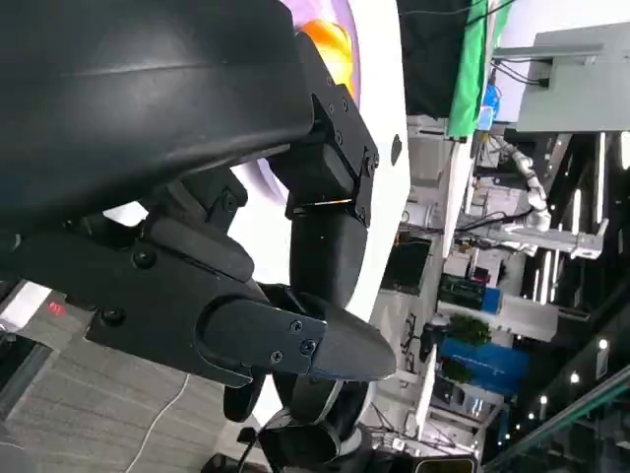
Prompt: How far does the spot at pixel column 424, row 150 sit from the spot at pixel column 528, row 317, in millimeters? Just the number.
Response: 3911

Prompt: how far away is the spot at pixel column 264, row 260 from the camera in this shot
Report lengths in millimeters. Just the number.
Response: 341

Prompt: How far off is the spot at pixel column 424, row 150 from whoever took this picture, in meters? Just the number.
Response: 1.267

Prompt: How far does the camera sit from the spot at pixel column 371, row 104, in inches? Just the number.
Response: 21.0

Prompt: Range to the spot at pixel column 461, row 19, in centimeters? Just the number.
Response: 78.7

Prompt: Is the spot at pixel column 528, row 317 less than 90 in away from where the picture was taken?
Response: no

